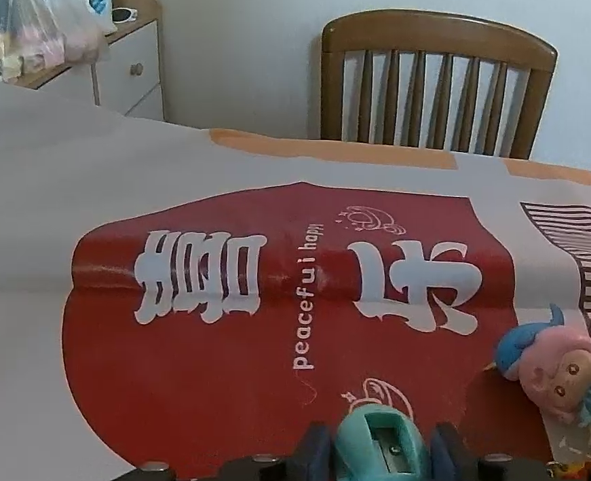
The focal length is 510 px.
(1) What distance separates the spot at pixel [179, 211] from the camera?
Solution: ~29.3 cm.
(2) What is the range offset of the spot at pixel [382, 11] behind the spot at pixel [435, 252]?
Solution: ~61.8 cm.
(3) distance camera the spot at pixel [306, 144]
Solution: ~38.9 cm.
